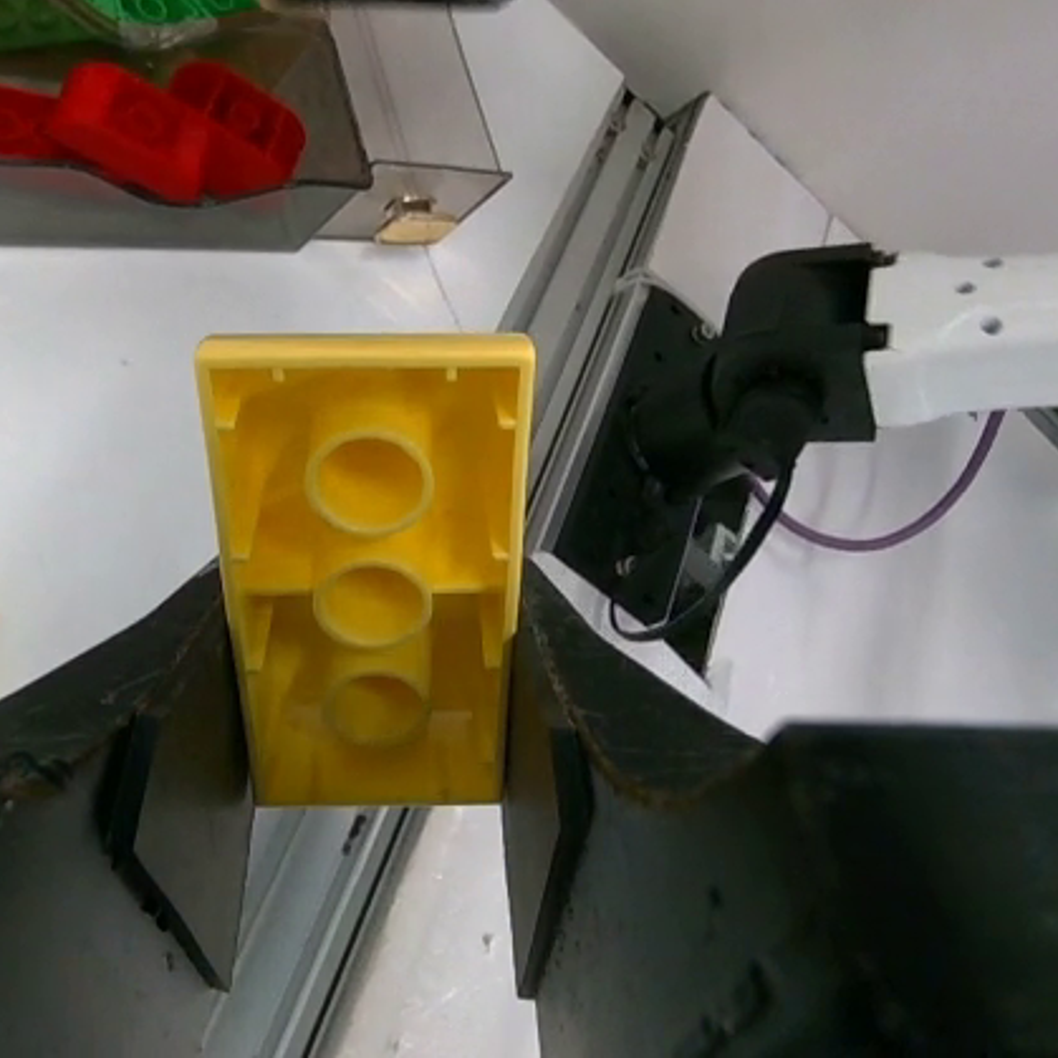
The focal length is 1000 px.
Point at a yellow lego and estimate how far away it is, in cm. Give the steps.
Pixel: (367, 458)
Edges: (223, 570), (518, 570)
Span in the image = 518 - 223 = 295 px
Actual span ≈ 3.4 cm
Distance from the camera = focal length · actual span / span in the image = 1000 · 3.4 / 295 = 11.5 cm
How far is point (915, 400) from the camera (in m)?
0.412
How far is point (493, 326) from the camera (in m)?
0.522
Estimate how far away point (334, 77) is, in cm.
42.9
